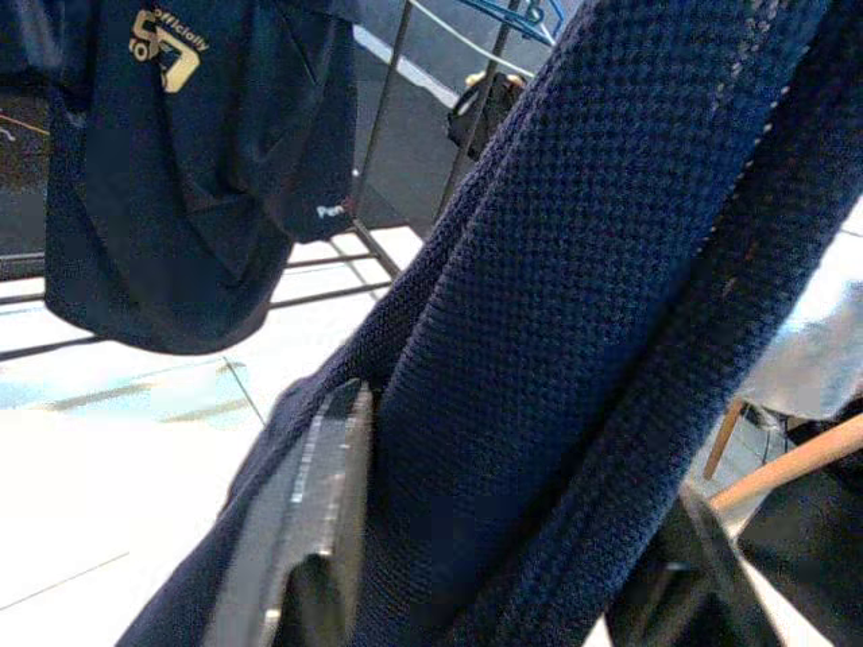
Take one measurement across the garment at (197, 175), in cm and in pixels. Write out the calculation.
Physical size: about 33.3 cm
Edges: (50, 172), (350, 179)
Size in the image = sqrt((350 - 50)^2 + (179 - 172)^2) = 300 px
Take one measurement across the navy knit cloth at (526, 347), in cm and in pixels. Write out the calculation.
Physical size: about 5.2 cm
Edges: (408, 269), (692, 456)
Size in the image = sqrt((692 - 408)^2 + (456 - 269)^2) = 340 px
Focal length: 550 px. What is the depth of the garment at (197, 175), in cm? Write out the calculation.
Distance = focal length * physical size / size in the image = 550 * 33.3 / 300 = 61.0 cm
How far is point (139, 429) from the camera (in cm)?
88.0
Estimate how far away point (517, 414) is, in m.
0.075
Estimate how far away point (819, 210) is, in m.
0.061
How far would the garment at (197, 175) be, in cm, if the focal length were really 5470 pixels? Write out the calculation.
Distance = focal length * physical size / size in the image = 5470 * 33.3 / 300 = 607.2 cm
